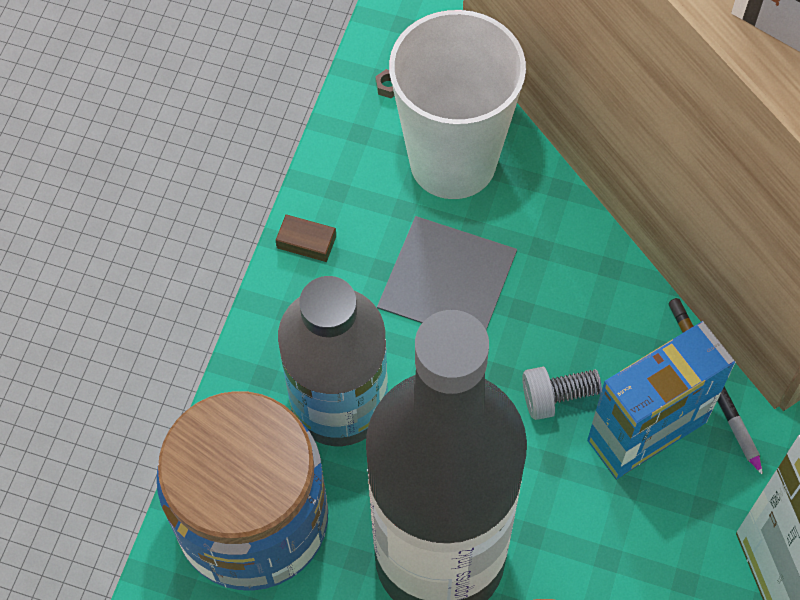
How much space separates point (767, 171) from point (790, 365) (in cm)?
14.4

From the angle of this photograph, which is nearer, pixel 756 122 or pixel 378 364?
pixel 756 122

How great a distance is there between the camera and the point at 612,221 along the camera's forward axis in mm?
981

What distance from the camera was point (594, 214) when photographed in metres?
0.983

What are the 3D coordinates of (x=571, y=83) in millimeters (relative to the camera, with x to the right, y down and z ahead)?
(105, -132, 930)

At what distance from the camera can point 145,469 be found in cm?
189.1

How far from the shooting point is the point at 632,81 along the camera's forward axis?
857 millimetres

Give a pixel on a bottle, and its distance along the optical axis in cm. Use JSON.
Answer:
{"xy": [333, 360], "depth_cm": 82.0}

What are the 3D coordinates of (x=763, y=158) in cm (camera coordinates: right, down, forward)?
(18.5, -7.2, 77.6)

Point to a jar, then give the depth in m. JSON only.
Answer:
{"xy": [243, 490], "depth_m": 0.801}

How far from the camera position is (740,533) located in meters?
0.880

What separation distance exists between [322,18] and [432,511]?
1574 millimetres

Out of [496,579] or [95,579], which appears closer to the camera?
[496,579]

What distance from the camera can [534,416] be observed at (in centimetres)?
90.6

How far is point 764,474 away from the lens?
90.6 centimetres

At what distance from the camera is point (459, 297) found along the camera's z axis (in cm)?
95.6

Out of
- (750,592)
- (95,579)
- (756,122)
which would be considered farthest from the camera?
(95,579)

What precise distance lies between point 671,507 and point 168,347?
116.1 cm

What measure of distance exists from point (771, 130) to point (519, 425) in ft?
0.643
